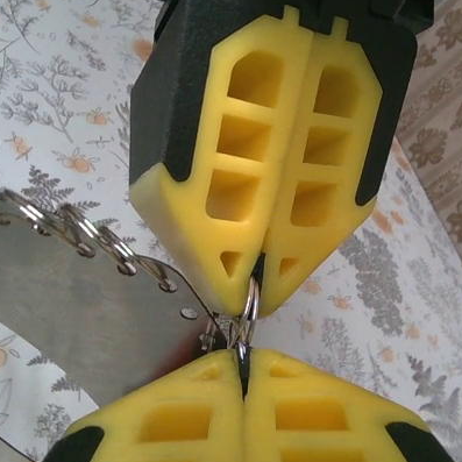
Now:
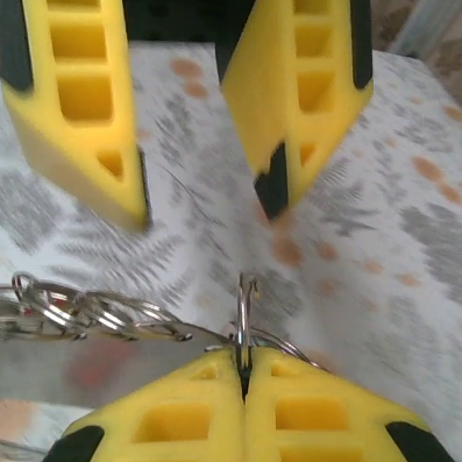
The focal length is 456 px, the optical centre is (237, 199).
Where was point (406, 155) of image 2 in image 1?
hidden
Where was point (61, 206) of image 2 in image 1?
[6, 187]
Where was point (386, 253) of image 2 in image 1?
[324, 274]
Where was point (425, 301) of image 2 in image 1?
[354, 325]
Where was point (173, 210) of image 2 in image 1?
[127, 206]
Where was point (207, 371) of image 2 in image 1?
on the gripper
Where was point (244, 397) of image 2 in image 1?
on the gripper
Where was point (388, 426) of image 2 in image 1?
on the gripper
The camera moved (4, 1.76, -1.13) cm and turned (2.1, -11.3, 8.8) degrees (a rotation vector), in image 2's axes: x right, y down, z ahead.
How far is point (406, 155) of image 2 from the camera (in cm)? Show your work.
In image 1: hidden, so can't triangulate
Depth by eye ≈ 54.3 cm
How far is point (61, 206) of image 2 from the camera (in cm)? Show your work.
In image 1: (6, 187)
Lens distortion: small
Without the rotation = (6, 187) rotated by (-2.1, 11.3, -8.8) degrees = (112, 230)
Parallax in x = 112 - 61 = 51 px
Pixels from centre = 112 - 237 = -125 px
Depth = (focal length × move right - pixels from centre × move ahead) / parallax = (456 × 4 - (-125) × (-1.13)) / 51 = (1824 - 141.25) / 51 = 1682.75 / 51 = 33.0 cm
